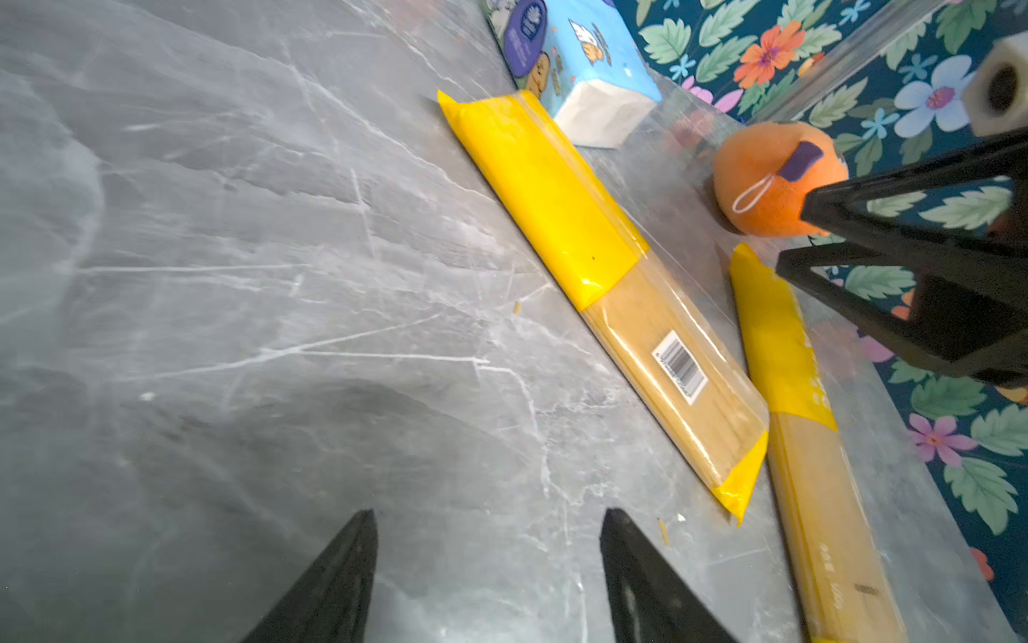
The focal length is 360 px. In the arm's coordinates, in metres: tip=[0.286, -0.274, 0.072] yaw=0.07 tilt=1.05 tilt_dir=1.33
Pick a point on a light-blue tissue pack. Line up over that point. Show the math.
Light-blue tissue pack: pixel (573, 57)
Where the gripper would land: (416, 536)
Offset right in the image ≈ 0.062 m
Offset up in the image ≈ 0.270 m
Image right, in the arm's axes = (cos(yaw), sin(yaw)) = (cos(0.07), sin(0.07)) = (0.998, 0.070)
Image up, in the arm's axes = (-sin(yaw), cos(yaw)) = (-0.070, 0.998)
Move = offset right × image right + offset up × image up = 0.062 × (0.998, 0.070) + 0.270 × (-0.070, 0.998) = (0.043, 0.274) m
New position = tip + move = (0.286, -0.274) + (0.043, 0.274) = (0.329, 0.000) m
Length of the move = √(0.043² + 0.274²) = 0.277 m
Lined up to begin with (within 0.02 m)? 0.277 ≥ 0.02, so no
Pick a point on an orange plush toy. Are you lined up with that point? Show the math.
Orange plush toy: pixel (776, 159)
Where the gripper would land: (416, 536)
Offset right in the image ≈ 0.282 m
Offset up in the image ≈ 0.281 m
Image right, in the arm's axes = (cos(yaw), sin(yaw)) = (cos(0.07), sin(0.07)) = (0.998, 0.070)
Image up, in the arm's axes = (-sin(yaw), cos(yaw)) = (-0.070, 0.998)
Move = offset right × image right + offset up × image up = 0.282 × (0.998, 0.070) + 0.281 × (-0.070, 0.998) = (0.262, 0.300) m
New position = tip + move = (0.286, -0.274) + (0.262, 0.300) = (0.548, 0.026) m
Length of the move = √(0.262² + 0.300²) = 0.398 m
Lined up (within 0.02 m)? 0.398 ≥ 0.02, so no
